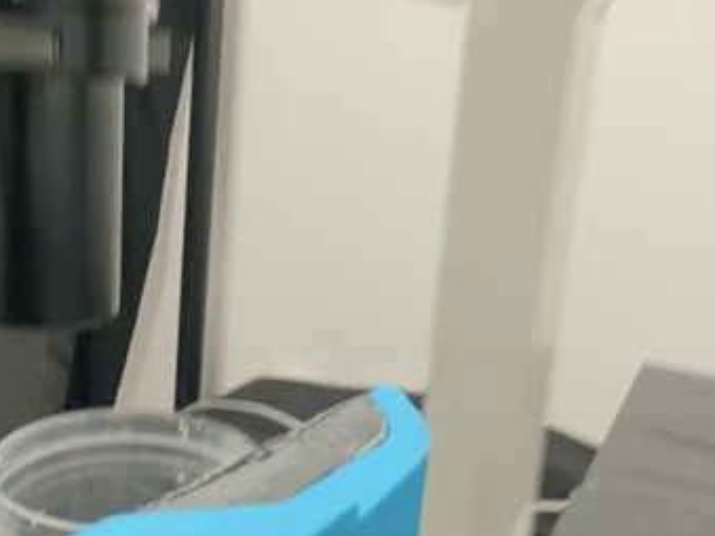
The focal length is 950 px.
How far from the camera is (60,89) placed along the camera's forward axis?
0.815 feet

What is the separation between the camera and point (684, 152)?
33.20 inches

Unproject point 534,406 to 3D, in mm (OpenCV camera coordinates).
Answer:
(39, 31, 214)

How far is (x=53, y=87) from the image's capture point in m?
0.247

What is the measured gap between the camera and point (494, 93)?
200mm

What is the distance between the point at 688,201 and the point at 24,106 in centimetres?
70.4

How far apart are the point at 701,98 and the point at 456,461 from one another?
693 mm

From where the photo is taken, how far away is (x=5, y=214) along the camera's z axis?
0.839 ft

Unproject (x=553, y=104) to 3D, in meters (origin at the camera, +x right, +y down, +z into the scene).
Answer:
(0.039, -0.033, 0.197)

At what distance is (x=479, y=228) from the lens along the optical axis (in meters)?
0.206

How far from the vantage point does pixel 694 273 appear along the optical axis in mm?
854

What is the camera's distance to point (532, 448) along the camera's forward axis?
0.709ft

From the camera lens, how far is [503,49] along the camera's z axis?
198 mm

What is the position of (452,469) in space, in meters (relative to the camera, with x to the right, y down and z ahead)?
(0.021, 0.046, 0.217)
